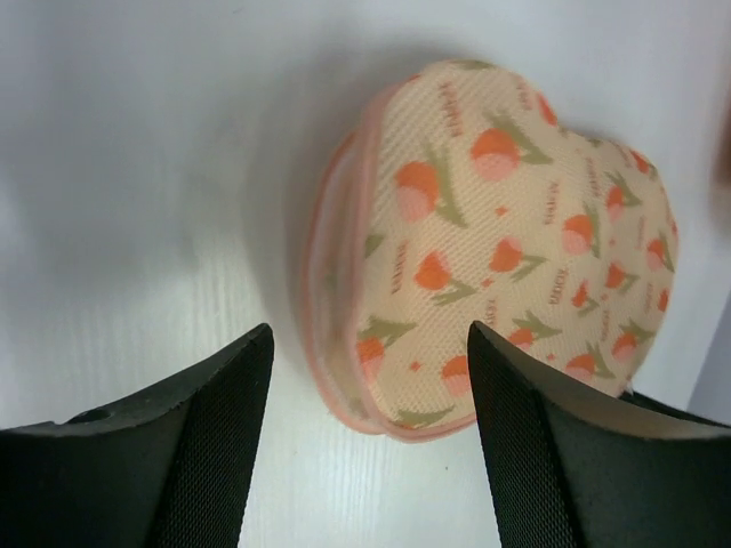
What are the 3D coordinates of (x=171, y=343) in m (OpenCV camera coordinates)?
(-0.078, 0.026, 0.174)

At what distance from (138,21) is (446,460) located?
310 mm

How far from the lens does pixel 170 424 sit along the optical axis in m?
0.075

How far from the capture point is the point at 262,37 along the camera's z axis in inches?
6.18

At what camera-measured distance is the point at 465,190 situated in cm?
18.3

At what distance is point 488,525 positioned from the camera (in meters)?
0.405

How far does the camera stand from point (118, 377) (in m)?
0.166

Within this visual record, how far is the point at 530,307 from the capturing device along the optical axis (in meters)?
0.245

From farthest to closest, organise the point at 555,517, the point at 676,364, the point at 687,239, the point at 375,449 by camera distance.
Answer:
the point at 676,364 → the point at 687,239 → the point at 375,449 → the point at 555,517

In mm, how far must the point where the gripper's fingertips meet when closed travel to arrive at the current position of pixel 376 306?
29

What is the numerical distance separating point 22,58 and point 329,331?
4.95 inches

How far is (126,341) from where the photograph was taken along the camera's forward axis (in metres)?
0.164

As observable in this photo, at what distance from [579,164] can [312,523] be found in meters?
0.248

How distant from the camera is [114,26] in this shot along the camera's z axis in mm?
132

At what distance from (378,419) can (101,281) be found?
125 mm

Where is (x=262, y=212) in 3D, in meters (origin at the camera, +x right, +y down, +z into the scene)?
(-0.044, -0.025, 0.179)

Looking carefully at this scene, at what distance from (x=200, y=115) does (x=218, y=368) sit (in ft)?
0.311

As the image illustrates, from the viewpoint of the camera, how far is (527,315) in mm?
245

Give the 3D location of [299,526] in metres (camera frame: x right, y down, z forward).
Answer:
(-0.041, 0.143, 0.253)

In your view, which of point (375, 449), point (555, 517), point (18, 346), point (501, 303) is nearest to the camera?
point (555, 517)

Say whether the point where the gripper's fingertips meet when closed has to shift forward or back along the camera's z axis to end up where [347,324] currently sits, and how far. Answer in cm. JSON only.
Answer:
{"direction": "forward", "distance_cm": 2.3}

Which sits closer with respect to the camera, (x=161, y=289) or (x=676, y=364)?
(x=161, y=289)

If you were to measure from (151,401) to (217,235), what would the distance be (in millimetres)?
97

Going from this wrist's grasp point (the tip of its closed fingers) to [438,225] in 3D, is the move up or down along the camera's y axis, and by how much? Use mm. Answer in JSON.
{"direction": "up", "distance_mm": 39}

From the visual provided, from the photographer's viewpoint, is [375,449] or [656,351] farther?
[656,351]

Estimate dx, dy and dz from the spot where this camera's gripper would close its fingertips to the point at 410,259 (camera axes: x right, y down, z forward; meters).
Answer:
(0.017, -0.025, 0.029)

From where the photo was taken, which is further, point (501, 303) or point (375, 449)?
point (375, 449)
